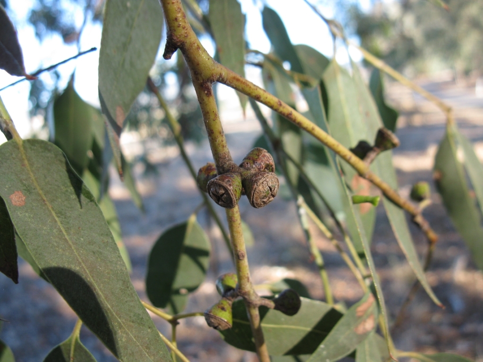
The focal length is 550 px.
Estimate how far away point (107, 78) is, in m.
0.17
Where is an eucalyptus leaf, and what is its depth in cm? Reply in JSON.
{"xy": [284, 327], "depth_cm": 18.9}
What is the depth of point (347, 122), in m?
0.23
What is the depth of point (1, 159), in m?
0.15
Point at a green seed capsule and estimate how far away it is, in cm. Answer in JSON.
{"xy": [220, 315], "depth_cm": 15.5}
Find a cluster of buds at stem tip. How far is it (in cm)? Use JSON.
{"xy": [242, 181], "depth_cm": 13.7}
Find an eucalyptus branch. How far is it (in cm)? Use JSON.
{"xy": [325, 140], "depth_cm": 16.2}
